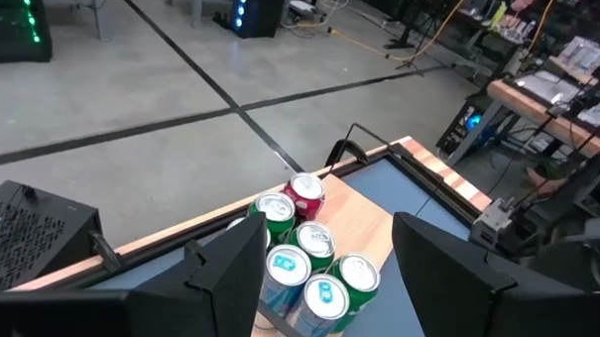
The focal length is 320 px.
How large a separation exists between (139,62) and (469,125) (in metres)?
2.47

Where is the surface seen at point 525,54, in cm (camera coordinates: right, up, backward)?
(205.7, 104.8, -290.8)

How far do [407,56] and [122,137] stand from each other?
3.49 meters

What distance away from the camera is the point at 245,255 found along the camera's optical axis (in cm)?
7.9

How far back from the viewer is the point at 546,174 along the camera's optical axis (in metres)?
2.30

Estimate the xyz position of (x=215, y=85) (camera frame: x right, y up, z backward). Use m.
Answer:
(-0.641, 0.629, -2.439)

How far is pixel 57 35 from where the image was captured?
235.8cm

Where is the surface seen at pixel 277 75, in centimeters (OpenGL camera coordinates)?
(-20.0, 80.6, -279.9)

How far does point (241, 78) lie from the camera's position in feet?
8.57

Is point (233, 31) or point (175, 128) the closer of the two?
point (175, 128)

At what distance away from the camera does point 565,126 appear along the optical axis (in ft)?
5.00

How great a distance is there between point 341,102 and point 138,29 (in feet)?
6.12

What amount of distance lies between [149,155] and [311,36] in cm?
263.2

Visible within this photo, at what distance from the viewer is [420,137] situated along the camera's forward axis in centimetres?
268.5

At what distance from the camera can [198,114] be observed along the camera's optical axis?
2.13 m

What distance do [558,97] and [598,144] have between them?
35.8 cm

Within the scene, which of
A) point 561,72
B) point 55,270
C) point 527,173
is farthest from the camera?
point 527,173

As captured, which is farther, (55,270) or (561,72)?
(561,72)

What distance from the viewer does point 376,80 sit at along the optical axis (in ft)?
10.80

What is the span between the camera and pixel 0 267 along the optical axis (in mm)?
678

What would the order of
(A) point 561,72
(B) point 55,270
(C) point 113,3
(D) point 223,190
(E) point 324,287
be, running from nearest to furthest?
(E) point 324,287 < (B) point 55,270 < (D) point 223,190 < (A) point 561,72 < (C) point 113,3

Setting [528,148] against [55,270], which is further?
[528,148]

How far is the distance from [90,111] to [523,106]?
2.36 meters
